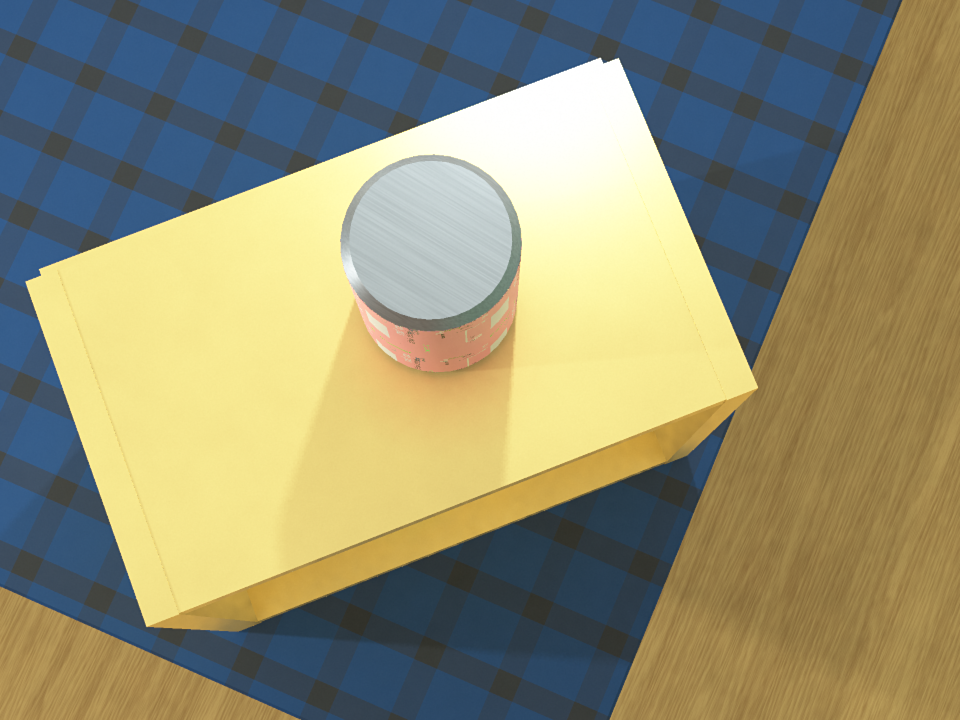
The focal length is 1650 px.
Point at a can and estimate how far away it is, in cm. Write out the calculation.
Location: (433, 261)
Opposite edges: (342, 263), (520, 263)
Size in pixels = 520 - 342 = 178 px
True size ~ 7.2 cm
Distance from the camera = focal length * true size / size in pixels = 1650 * 7.2 / 178 = 66.7 cm
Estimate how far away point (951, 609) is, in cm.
185.5
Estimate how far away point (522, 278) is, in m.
0.78
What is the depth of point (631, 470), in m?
1.02
